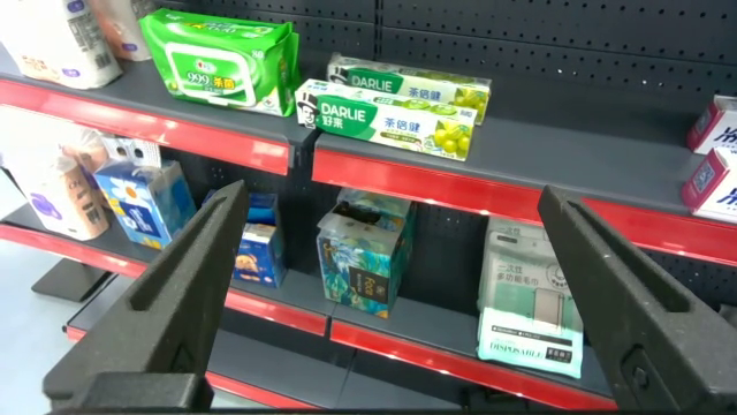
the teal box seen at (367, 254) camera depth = 0.598 meters.
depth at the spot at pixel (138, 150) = 0.704 meters.
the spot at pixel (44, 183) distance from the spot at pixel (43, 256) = 0.836 meters.
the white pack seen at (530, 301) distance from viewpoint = 0.661 meters.
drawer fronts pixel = Drawer fronts not found.
